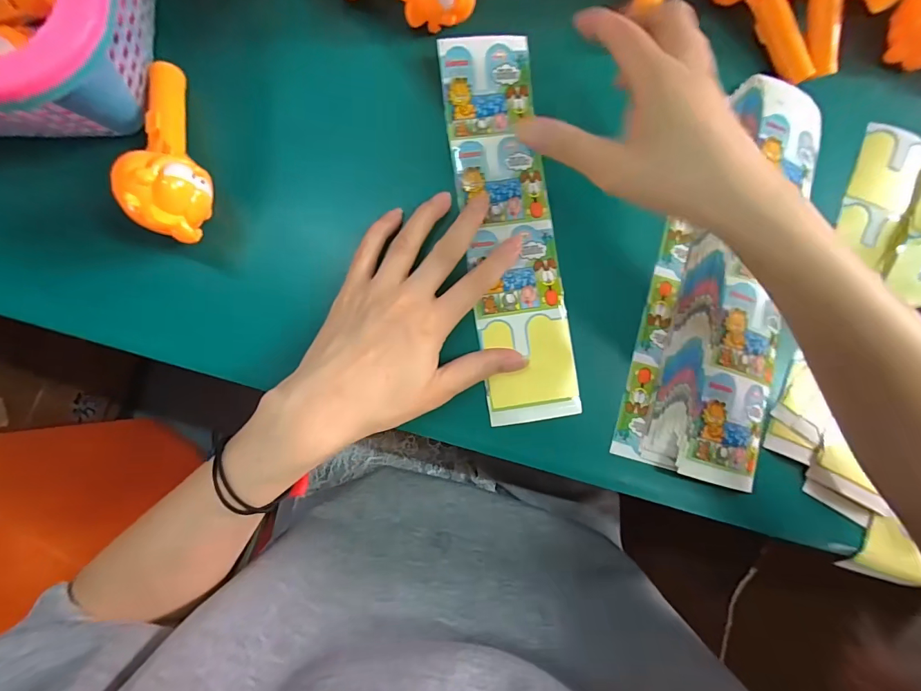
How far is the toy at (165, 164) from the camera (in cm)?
24.9
